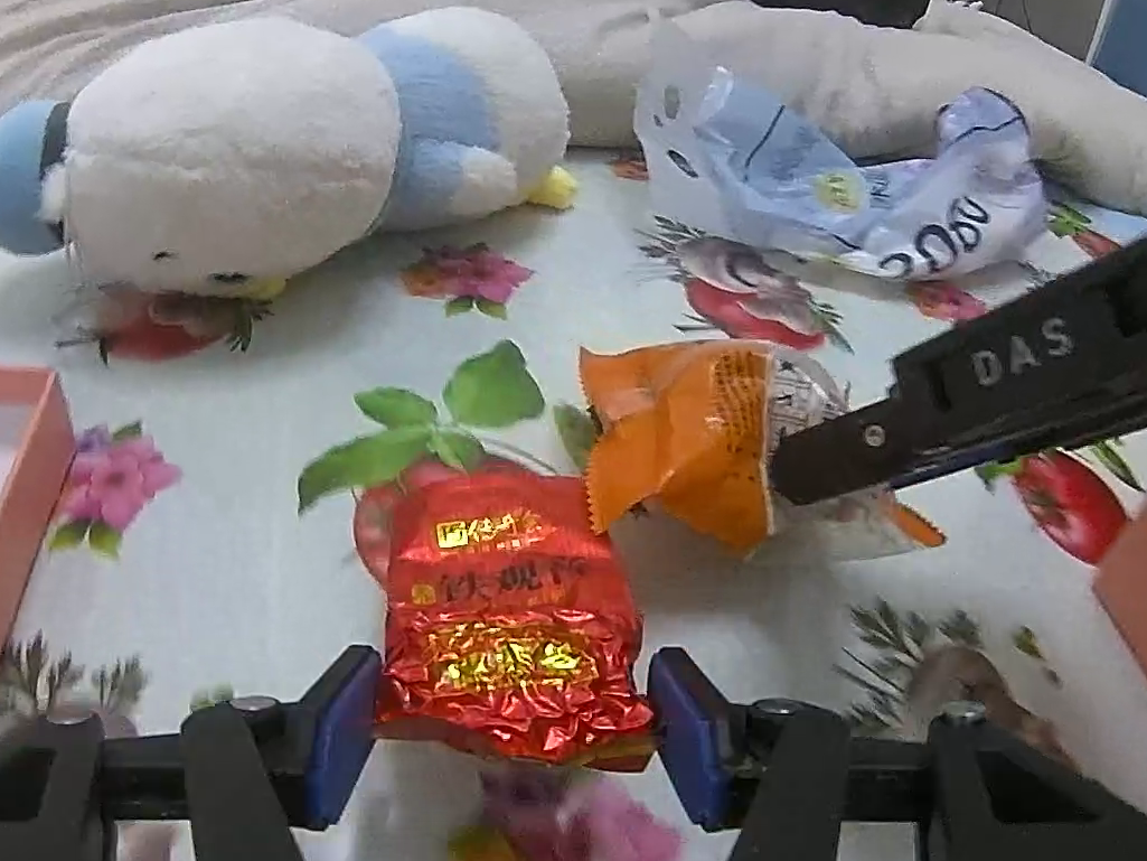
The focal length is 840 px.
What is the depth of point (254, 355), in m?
0.301
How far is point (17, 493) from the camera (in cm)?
20.5
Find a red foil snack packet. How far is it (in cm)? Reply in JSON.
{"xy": [509, 632], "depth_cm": 15.6}
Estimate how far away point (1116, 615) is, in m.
0.252
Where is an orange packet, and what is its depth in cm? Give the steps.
Pixel: (688, 441)
Endpoints: (590, 447), (769, 447)
Apparent span = 769 - 590 = 179 px
Actual span: about 4.4 cm
Depth = focal length * actual span / apparent span = 840 * 4.4 / 179 = 20.6 cm
